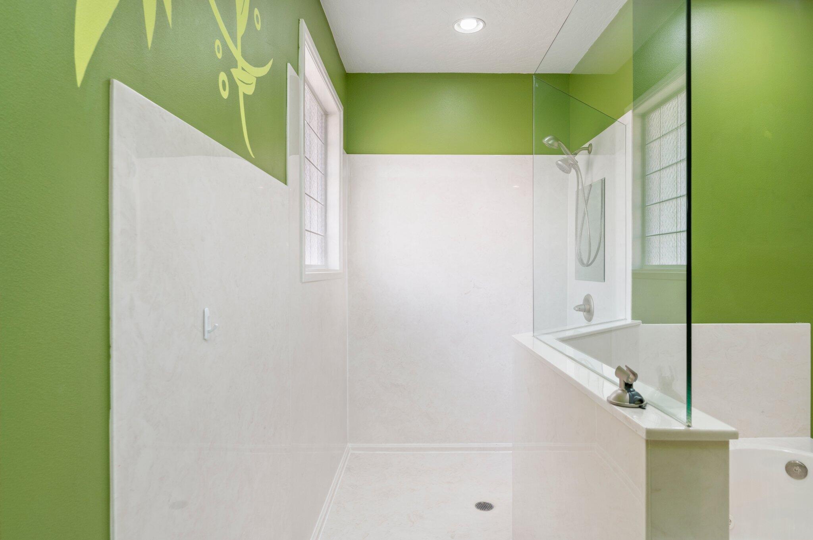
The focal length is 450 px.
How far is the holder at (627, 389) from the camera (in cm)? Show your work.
Edges: (626, 365), (626, 407)
Real size ≈ 8.4 cm
Size in the image = 407 - 365 = 42 px
Depth = focal length * real size / size in the image = 450 * 8.4 / 42 = 90.0 cm
